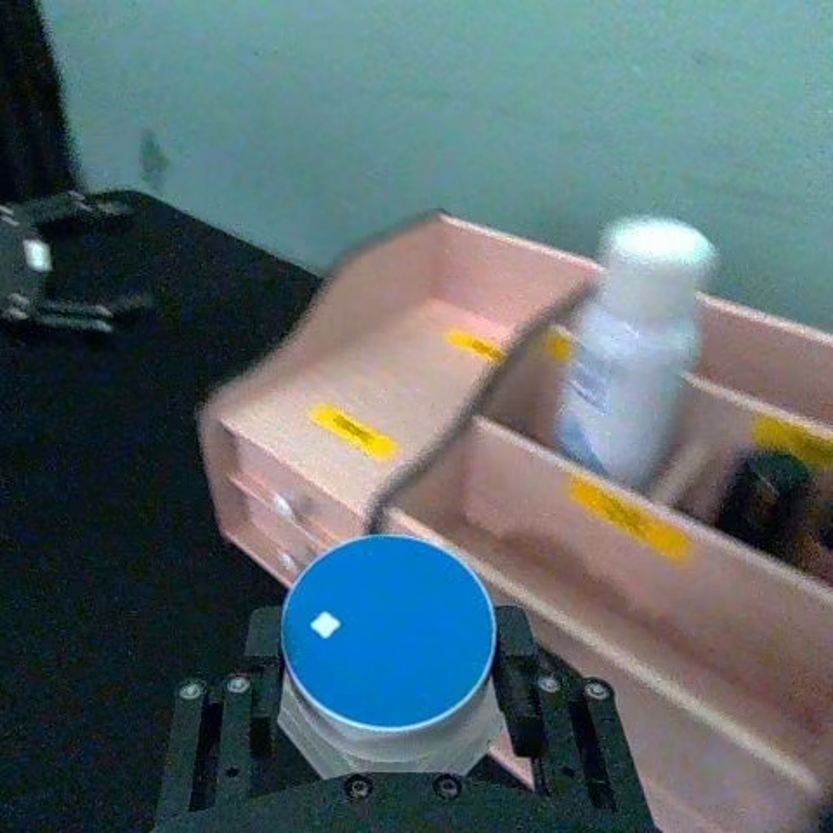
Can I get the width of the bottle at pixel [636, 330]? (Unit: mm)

I'd estimate 44 mm.

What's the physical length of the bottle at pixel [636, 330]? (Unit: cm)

10.0 cm end to end.

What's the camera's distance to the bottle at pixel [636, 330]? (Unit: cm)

I'd say 24.2 cm.

